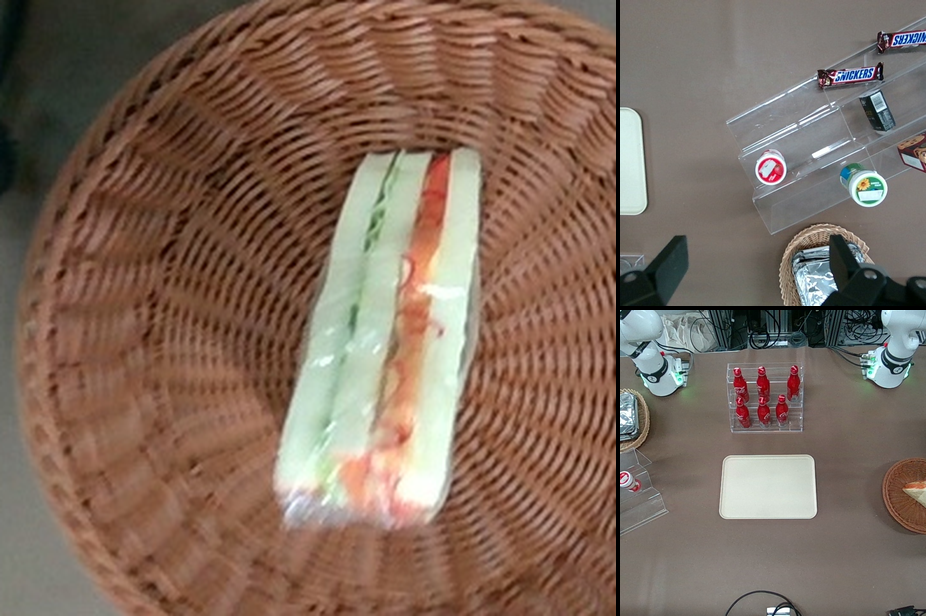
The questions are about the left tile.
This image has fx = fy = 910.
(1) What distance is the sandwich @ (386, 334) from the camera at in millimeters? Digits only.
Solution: 292
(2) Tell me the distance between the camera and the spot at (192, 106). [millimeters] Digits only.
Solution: 349
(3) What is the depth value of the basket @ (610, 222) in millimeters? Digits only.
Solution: 357
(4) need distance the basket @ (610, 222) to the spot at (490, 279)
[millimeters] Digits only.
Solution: 53
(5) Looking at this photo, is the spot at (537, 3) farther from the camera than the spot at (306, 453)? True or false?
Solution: True.
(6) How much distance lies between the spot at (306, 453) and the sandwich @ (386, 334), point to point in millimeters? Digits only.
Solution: 48
